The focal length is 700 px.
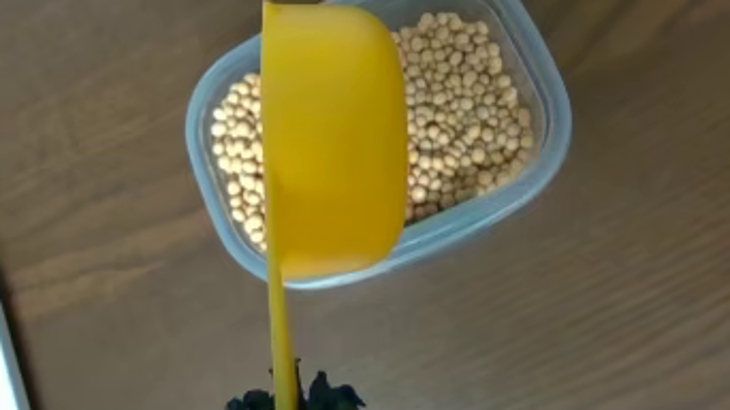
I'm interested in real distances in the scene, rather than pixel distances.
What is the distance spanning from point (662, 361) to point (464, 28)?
0.18 meters

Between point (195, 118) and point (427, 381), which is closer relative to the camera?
point (195, 118)

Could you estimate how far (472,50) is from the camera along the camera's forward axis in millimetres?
330

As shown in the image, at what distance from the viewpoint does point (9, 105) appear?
16.03 inches

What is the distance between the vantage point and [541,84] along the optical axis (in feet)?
0.98

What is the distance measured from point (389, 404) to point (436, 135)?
13.5 centimetres

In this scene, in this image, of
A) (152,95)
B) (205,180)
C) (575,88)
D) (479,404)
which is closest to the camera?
(205,180)

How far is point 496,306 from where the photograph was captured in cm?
35.4

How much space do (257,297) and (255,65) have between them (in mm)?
125

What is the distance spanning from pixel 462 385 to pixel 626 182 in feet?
0.42

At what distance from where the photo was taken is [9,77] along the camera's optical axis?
411mm

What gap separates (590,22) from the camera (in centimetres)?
37.4

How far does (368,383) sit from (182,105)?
0.613ft

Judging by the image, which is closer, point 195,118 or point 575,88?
point 195,118

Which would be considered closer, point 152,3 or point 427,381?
point 427,381

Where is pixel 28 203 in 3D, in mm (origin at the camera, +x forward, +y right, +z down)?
(393, -201, -1)

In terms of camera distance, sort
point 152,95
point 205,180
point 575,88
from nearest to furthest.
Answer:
point 205,180, point 575,88, point 152,95

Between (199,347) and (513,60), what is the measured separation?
0.21 metres

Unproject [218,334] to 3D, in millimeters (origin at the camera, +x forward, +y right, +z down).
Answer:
(366, -79, 70)

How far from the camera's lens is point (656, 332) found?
343 mm

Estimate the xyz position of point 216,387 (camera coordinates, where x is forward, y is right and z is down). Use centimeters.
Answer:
(36.1, -7.9, 9.7)

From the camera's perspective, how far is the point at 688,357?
0.34 meters

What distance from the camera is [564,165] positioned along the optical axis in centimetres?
36.2
